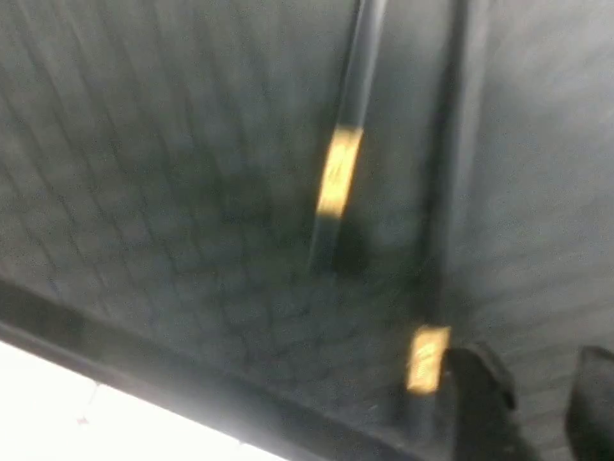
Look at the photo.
Along the camera's viewing axis, the spot at pixel (458, 240) is sixteen centimetres out.
Along the camera's viewing axis, the spot at pixel (66, 37) is fifteen centimetres out.
Along the camera's viewing axis, the spot at pixel (412, 41) is fourteen centimetres out.
Along the camera's viewing axis, the spot at pixel (61, 231) is sixteen centimetres out.
